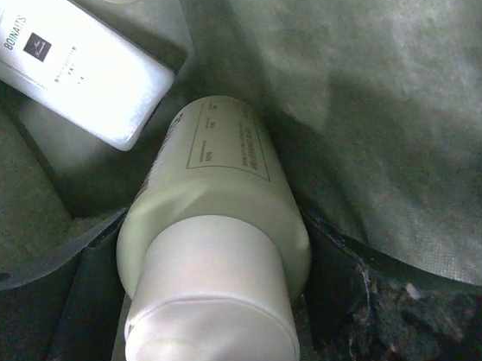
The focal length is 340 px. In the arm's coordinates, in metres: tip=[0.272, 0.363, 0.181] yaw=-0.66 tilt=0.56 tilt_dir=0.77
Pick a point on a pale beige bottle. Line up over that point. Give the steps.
Pale beige bottle: pixel (218, 193)
Spot straight below the gripper: (214, 212)
Error right in the image: about -0.003 m
Error up in the image: about 0.025 m
Image right, in the arm's axes = (cos(yaw), sin(yaw)) = (cos(-0.66), sin(-0.66)) = (0.790, -0.613)
Image up, in the arm's axes = (-sin(yaw), cos(yaw)) = (0.613, 0.790)
Move = error right * image right + error up * image up = -0.003 * (0.790, -0.613) + 0.025 * (0.613, 0.790) = (0.013, 0.022) m
Target = tip + move = (0.272, 0.363) + (0.013, 0.022) = (0.285, 0.385) m
Distance to move = sqrt(0.013^2 + 0.022^2) = 0.026 m
Lined up before moving (within 0.02 m)? 0.026 >= 0.02, so no
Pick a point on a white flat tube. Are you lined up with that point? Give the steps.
White flat tube: pixel (58, 54)
Spot straight below the gripper: (214, 212)
Error right in the image: about -0.101 m
Error up in the image: about 0.068 m
Image right, in the arm's axes = (cos(yaw), sin(yaw)) = (cos(-0.66), sin(-0.66)) = (0.790, -0.613)
Image up, in the arm's axes = (-sin(yaw), cos(yaw)) = (0.613, 0.790)
Move = error right * image right + error up * image up = -0.101 * (0.790, -0.613) + 0.068 * (0.613, 0.790) = (-0.038, 0.116) m
Target = tip + move = (0.272, 0.363) + (-0.038, 0.116) = (0.234, 0.479) m
Distance to move = sqrt((-0.038)^2 + 0.116^2) = 0.122 m
Lined up (within 0.02 m)? 0.122 >= 0.02, so no
